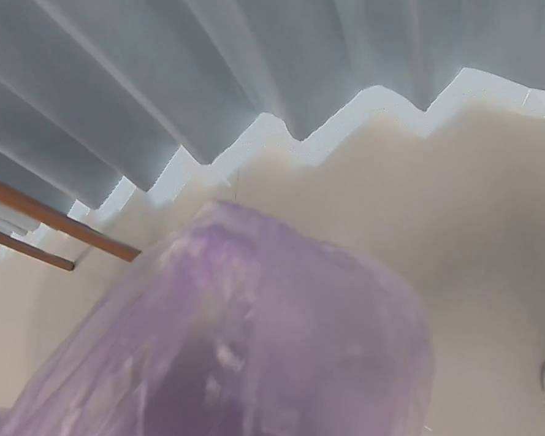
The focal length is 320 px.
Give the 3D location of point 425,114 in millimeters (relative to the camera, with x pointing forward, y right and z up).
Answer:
(524, 266, 190)

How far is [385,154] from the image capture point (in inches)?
20.31

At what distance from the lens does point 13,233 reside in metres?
0.935

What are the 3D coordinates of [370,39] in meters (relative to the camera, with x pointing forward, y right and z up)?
(0.469, 0.151, 0.287)

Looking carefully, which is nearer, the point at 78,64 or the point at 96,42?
the point at 96,42

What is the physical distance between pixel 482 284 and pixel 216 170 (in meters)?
0.537

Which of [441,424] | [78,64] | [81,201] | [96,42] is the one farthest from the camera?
[81,201]

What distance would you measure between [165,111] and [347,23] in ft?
1.054

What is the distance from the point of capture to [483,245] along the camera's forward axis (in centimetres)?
37.6

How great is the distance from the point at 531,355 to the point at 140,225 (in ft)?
2.488

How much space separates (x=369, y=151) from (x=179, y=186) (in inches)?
16.35

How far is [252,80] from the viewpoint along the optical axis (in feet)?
1.772

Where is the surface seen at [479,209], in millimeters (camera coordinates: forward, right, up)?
(403, 292, 21)

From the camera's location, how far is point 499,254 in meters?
0.361

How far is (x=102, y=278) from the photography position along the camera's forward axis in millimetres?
684

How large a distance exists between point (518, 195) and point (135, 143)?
69.4 centimetres

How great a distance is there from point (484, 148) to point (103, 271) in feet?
2.645

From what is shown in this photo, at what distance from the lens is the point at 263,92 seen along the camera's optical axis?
21.26 inches

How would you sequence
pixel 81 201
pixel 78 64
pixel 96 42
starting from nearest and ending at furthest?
pixel 96 42
pixel 78 64
pixel 81 201

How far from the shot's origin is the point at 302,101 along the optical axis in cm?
50.9

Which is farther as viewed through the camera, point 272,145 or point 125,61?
point 272,145

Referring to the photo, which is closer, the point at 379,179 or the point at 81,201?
the point at 379,179

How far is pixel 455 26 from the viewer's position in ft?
1.348
